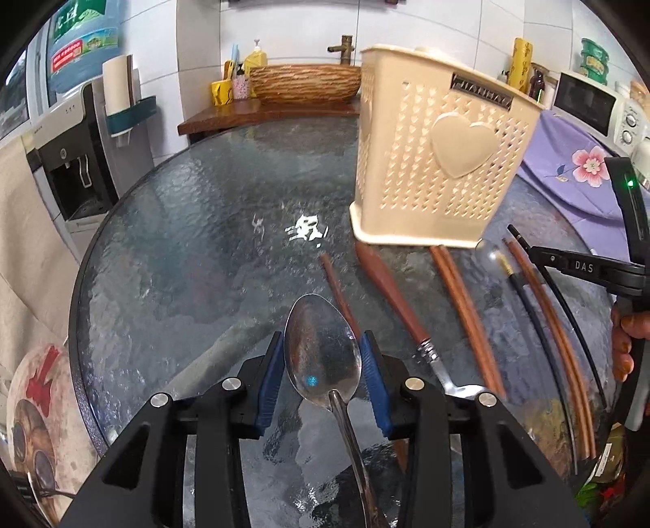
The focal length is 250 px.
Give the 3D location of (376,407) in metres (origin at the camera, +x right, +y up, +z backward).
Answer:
(0.019, -0.049, -0.080)

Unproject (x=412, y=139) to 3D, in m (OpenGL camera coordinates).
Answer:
(0.058, 0.089, -0.141)

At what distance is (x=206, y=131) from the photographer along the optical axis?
62.4 centimetres

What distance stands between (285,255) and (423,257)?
118 mm

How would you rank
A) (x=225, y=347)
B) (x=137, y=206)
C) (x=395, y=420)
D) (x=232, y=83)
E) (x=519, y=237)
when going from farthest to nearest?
(x=232, y=83) → (x=137, y=206) → (x=519, y=237) → (x=225, y=347) → (x=395, y=420)

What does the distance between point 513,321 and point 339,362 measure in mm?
158

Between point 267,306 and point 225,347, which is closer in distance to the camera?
point 225,347

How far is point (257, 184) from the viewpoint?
0.282 meters

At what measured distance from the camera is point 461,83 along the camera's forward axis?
0.105m

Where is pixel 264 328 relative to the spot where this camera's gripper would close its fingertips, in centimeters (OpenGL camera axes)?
(-3.9, -0.1, -2.5)

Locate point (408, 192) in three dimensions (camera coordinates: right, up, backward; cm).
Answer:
(6.5, 6.2, -17.7)

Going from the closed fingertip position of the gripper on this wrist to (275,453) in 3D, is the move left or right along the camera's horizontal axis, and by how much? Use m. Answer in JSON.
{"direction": "left", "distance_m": 0.025}

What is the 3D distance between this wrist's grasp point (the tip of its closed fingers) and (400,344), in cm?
5.5

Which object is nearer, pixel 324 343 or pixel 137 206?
pixel 324 343

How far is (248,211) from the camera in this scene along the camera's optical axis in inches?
9.51

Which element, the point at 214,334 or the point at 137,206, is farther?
the point at 137,206

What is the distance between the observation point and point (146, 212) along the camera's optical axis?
9.65 inches

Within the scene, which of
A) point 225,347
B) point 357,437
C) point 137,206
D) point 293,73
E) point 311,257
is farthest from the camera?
point 293,73

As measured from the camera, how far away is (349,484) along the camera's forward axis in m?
0.093

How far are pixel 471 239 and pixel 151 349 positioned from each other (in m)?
0.288

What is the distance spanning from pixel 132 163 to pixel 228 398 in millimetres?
876

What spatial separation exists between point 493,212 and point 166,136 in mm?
941

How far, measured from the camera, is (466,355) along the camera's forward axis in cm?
14.4

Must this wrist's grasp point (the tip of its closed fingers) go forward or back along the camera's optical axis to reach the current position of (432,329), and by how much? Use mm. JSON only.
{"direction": "forward", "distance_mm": 28}

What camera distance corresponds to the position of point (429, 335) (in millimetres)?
155

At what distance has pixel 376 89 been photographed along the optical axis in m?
0.120

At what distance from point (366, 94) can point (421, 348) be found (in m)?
0.178
